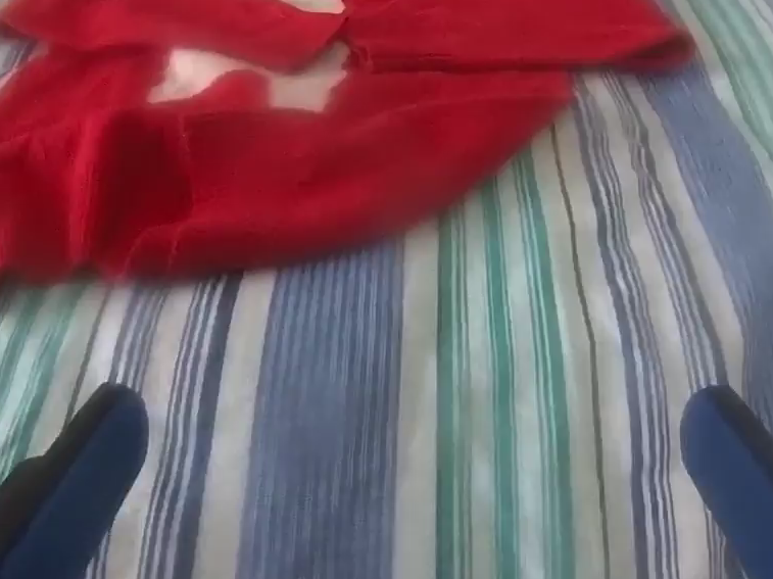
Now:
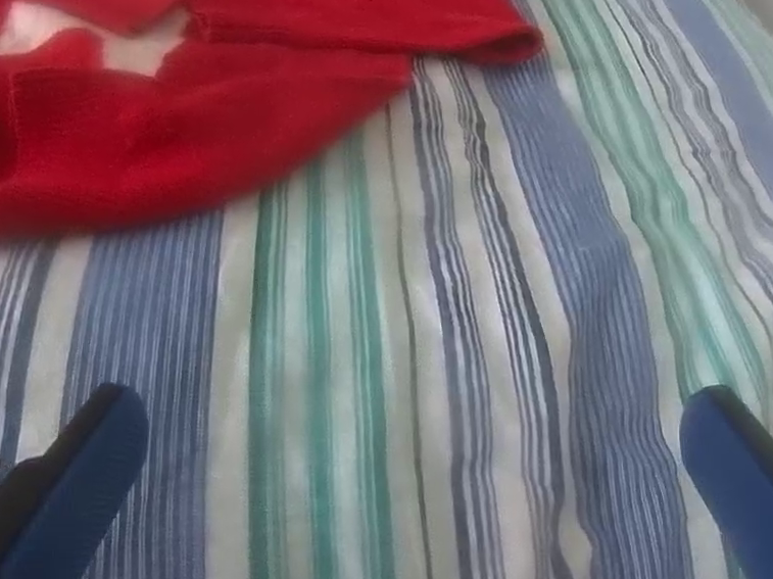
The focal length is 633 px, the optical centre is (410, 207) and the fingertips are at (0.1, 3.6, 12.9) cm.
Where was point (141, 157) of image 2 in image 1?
[315, 189]
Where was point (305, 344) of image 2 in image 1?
[490, 360]
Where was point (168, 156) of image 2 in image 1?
[342, 187]
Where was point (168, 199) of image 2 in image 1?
[345, 228]
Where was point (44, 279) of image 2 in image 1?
[231, 311]
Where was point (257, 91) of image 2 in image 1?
[422, 117]
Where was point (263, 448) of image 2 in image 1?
[451, 462]
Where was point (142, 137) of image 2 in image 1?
[314, 170]
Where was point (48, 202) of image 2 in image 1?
[228, 238]
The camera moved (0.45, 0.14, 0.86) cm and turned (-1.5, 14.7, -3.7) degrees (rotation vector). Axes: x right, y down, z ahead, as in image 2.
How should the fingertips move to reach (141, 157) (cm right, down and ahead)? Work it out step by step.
Match in image 1: (315, 189)
Lens distortion: too large to triangulate
Estimated depth ≈ 24.9 cm
Right of the camera ≈ -11.3 cm
Down from the camera ≈ -2.1 cm
Offset = (right, down, depth) - fingertips = (-11.3, -2.1, 24.9) - (0.1, 3.6, 12.9) = (-11.4, -5.7, 12.0) cm
Would closing now pinch that exact spot? no
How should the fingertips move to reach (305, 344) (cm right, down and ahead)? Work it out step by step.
Match in image 1: (490, 360)
Lens distortion: too large to triangulate
Estimated depth ≈ 23.6 cm
Right of the camera = (x - centre x) · depth / focal length = (305 - 410) · 23.6 / 633 = -3.9 cm
Down from the camera = (y - centre y) · depth / focal length = (344 - 207) · 23.6 / 633 = 5.1 cm
Offset = (right, down, depth) - fingertips = (-3.9, 5.1, 23.6) - (0.1, 3.6, 12.9) = (-4.0, 1.5, 10.7) cm
Would closing now pinch that exact spot? no
